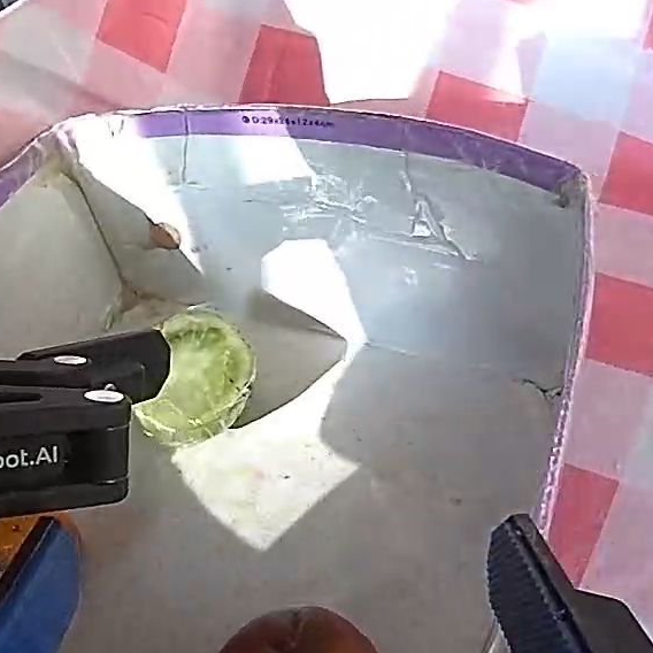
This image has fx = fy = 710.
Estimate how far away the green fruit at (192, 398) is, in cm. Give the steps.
Physical size ≈ 6.2 cm
Edge pixels: (180, 447), (214, 314)
Size in pixels = √((214 − 180)² + (447 − 314)²) = 137 px
Distance from the camera = focal length × physical size ÷ size in pixels = 710 × 6.2 ÷ 137 = 32.1 cm
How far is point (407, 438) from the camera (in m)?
0.294
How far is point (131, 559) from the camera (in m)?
0.288
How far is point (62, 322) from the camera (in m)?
0.348
